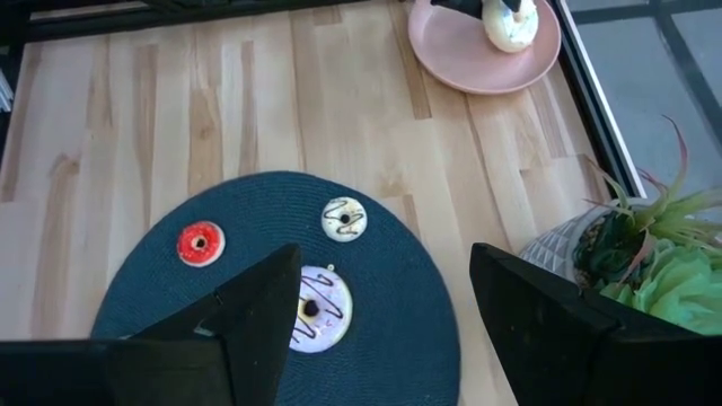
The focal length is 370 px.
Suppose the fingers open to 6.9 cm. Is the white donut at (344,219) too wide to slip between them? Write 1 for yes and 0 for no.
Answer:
0
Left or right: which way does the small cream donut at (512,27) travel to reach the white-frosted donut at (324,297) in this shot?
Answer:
Left.
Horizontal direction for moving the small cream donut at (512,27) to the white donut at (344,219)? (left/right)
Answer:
Left.
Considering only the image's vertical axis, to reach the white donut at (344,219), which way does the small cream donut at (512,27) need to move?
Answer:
Down.
